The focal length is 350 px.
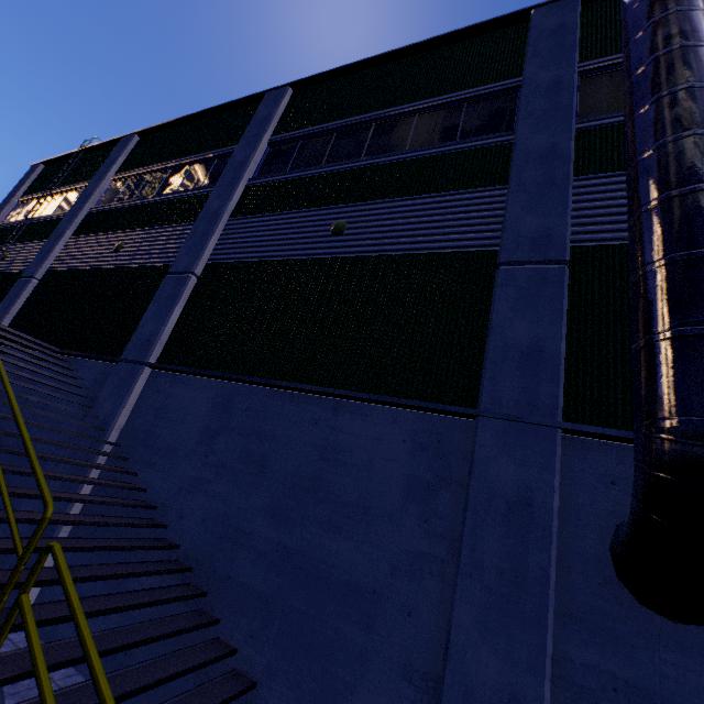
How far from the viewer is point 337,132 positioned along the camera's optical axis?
969 cm

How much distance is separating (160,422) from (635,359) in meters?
7.76

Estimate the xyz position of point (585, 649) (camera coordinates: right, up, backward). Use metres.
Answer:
(2.34, -2.99, -3.53)

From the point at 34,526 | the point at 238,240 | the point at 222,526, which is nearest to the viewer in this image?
the point at 222,526

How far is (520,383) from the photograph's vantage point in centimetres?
468

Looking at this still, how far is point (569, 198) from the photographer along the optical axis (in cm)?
567

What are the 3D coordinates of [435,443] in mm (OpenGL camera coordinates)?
(1170, -1293, -4957)

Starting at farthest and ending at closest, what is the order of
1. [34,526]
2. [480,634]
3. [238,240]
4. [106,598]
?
[238,240]
[34,526]
[106,598]
[480,634]

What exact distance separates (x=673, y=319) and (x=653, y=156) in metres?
2.22

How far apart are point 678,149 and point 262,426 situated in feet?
22.0

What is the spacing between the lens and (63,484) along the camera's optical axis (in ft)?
23.2

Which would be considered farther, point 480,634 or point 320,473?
point 320,473

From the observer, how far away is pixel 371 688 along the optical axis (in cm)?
402

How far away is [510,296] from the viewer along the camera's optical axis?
17.3 feet

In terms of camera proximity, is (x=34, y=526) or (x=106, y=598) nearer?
(x=106, y=598)

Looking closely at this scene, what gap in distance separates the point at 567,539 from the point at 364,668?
109 inches

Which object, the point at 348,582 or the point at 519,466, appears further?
the point at 348,582

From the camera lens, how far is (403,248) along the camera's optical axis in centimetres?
679

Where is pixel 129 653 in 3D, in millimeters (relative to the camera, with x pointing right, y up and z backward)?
(-3322, -4504, -5250)

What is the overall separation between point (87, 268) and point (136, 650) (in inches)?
429

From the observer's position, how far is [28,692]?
4.78m

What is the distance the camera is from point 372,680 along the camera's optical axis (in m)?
4.05

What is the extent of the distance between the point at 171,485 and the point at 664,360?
724 centimetres
